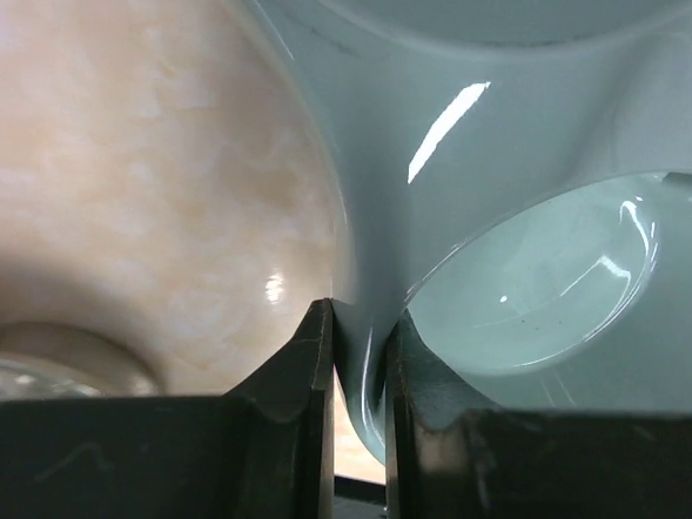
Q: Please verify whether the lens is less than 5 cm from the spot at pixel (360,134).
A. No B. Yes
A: A
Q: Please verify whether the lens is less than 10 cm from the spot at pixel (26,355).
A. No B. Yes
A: A
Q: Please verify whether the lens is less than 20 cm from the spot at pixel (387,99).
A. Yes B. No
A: A
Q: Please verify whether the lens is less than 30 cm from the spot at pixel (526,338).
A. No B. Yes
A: B
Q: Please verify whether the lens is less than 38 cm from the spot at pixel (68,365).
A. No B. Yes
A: B
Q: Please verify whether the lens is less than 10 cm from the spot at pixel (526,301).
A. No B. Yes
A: A
